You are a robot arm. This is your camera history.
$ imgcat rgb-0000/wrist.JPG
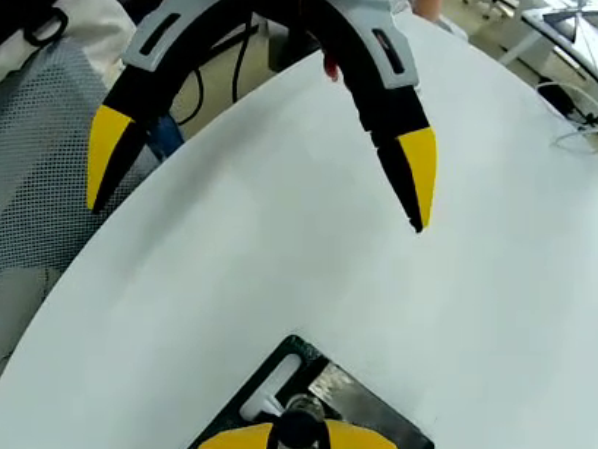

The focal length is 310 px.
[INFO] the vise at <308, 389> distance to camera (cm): 14.6
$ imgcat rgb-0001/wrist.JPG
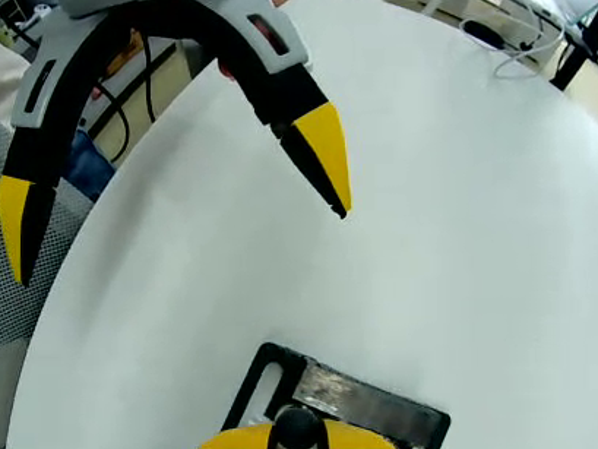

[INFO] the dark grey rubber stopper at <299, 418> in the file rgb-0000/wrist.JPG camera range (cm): 11.0
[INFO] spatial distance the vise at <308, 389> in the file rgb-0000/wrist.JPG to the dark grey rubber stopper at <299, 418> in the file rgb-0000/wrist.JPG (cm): 3.6
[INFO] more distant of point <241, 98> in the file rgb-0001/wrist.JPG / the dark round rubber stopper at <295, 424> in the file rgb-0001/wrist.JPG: point <241, 98> in the file rgb-0001/wrist.JPG
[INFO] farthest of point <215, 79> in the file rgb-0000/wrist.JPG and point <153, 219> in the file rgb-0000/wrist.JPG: point <215, 79> in the file rgb-0000/wrist.JPG
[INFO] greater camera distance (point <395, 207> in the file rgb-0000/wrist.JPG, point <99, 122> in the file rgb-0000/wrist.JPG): point <395, 207> in the file rgb-0000/wrist.JPG
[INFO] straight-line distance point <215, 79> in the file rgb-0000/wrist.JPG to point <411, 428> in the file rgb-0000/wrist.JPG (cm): 152.4
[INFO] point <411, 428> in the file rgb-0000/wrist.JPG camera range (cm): 13.8
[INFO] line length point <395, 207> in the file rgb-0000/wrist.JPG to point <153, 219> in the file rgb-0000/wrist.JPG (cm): 20.0
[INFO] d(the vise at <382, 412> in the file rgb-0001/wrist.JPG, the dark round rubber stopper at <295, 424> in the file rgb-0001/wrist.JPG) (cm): 4.9
